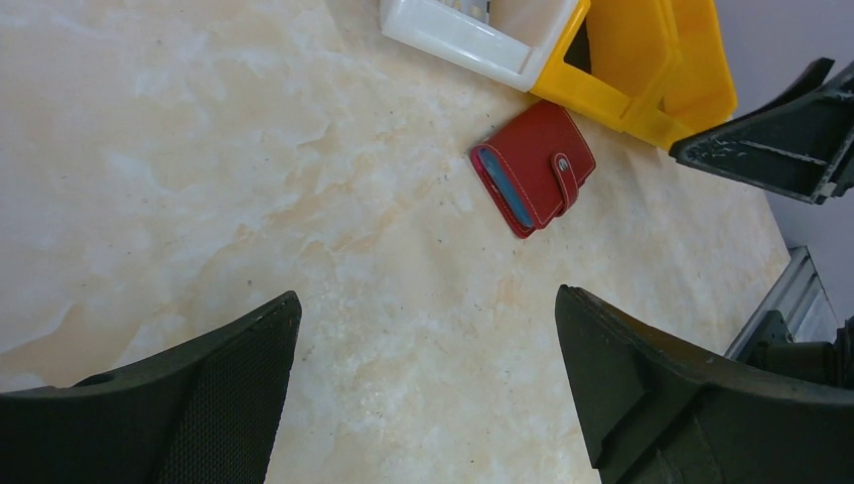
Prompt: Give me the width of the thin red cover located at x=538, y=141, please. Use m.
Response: The thin red cover located at x=538, y=141: about 0.076 m.

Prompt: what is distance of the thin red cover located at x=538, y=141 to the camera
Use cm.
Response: The camera is 32.4 cm from the thin red cover located at x=538, y=141.

